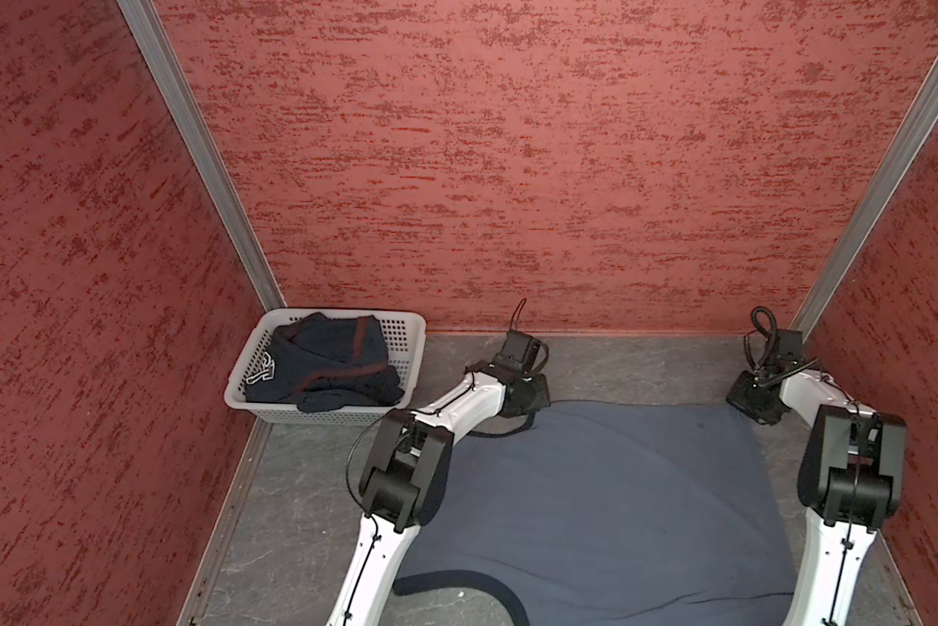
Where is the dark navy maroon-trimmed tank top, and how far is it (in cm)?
(316, 361), 107.0 cm
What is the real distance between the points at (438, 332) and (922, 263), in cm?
96.3
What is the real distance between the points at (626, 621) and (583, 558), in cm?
12.3
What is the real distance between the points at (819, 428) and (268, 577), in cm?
86.0
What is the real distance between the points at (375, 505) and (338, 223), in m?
0.63
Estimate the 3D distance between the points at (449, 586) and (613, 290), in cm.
69.6
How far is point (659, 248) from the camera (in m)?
1.09
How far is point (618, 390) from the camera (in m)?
1.15
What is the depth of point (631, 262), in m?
1.11
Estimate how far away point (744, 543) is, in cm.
93.6
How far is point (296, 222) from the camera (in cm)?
104.9
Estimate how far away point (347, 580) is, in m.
0.66
